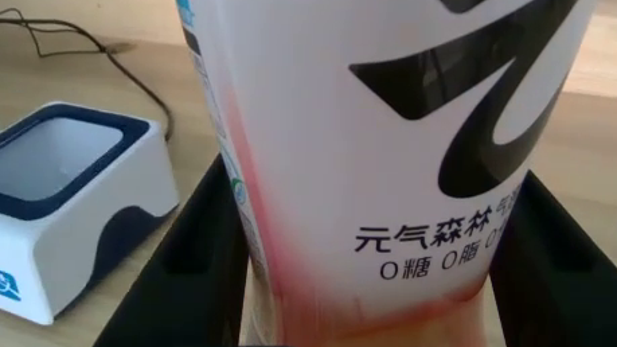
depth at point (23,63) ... 22.3 inches
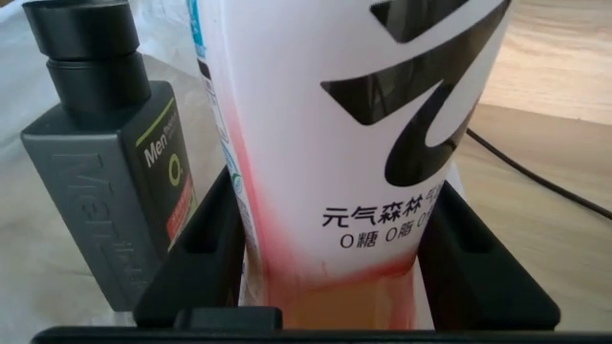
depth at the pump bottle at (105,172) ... 4.3 inches
